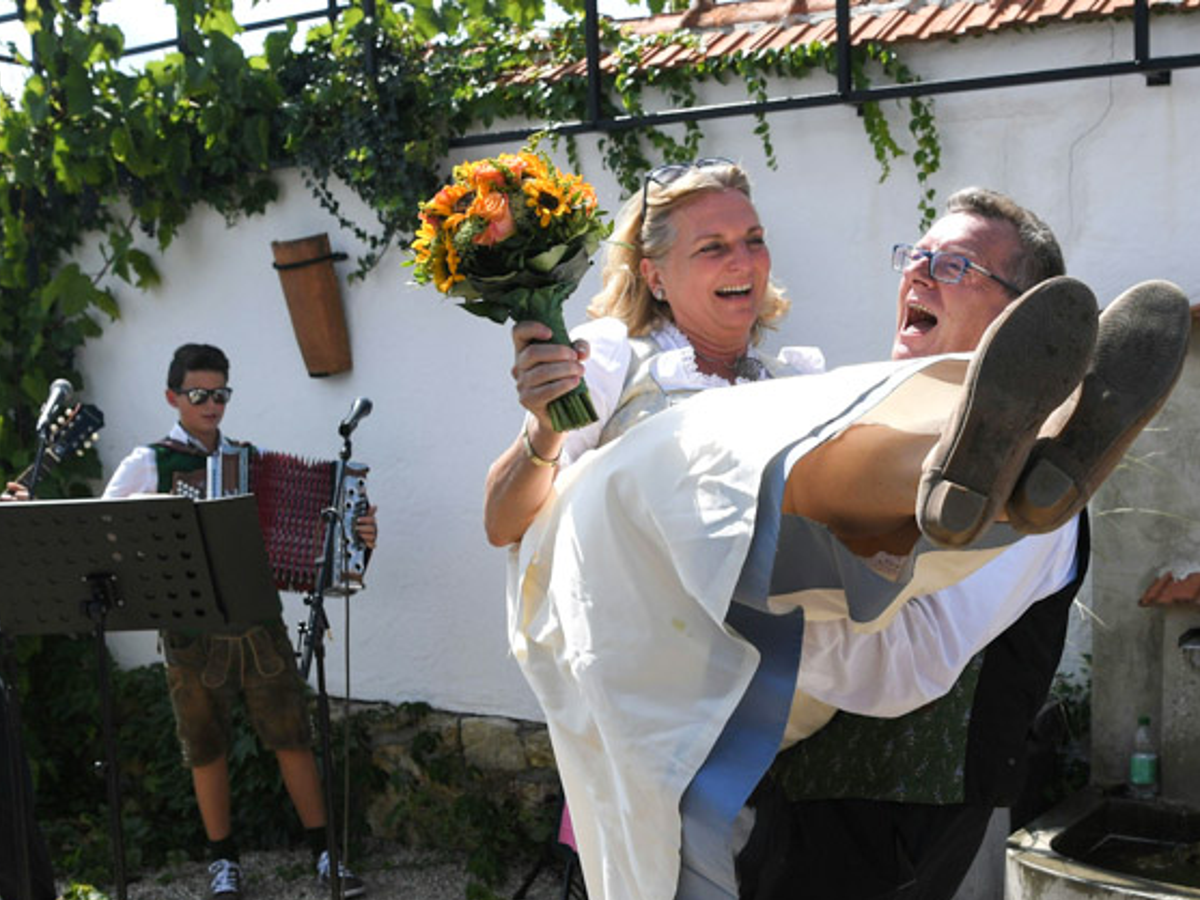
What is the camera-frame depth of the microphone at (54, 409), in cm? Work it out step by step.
Edge pixels: (67, 379), (41, 435)
Real size parallel to the image plane ≈ 18.2 cm
Apparent size = √((67 - 41)² + (435 - 379)²) = 62 px
Focal length ≈ 1700 px
Depth = focal length × real size / apparent size = 1700 × 18.2 / 62 = 499.0 cm
